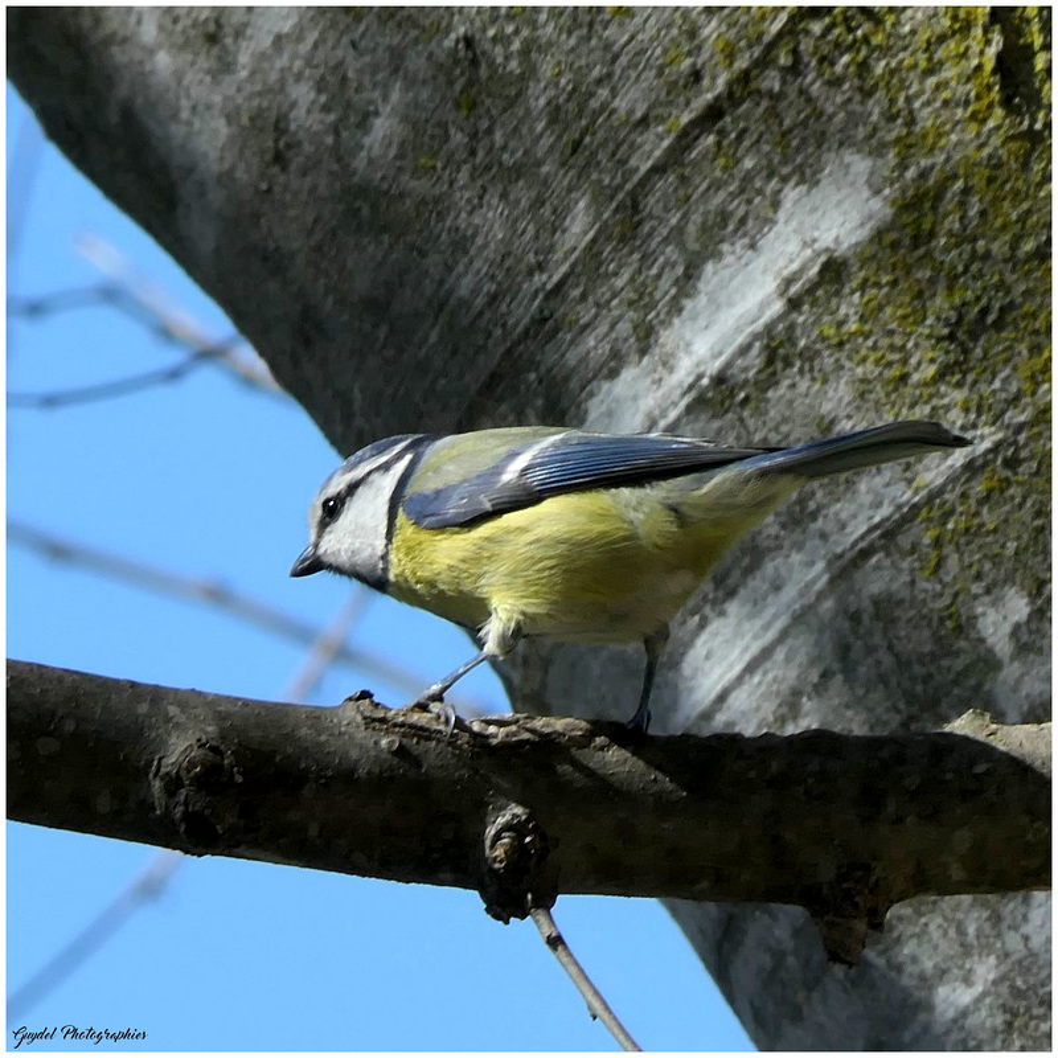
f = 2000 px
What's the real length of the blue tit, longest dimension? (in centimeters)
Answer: roughly 12.1 cm
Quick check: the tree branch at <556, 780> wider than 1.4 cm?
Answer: yes
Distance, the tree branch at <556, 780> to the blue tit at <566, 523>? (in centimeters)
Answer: roughly 7.5 cm
